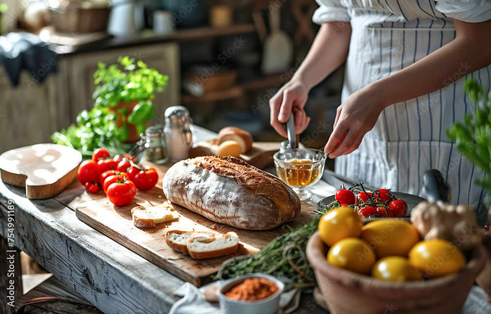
### how long is the bread loaf near (231, 192) actually, not in the image
Use m.
Roughly 0.29 metres.

### Grasp planning: width of the yellow lemon near (390, 237)? Use m.
Roughly 0.06 metres.

### Give me the longest visible dimension of the dark metal plate near (398, 195). Use m.
Roughly 0.23 metres.

### Determine whether the bread loaf near (231, 192) is narrower than 0.2 metres. Yes or no?
Yes.

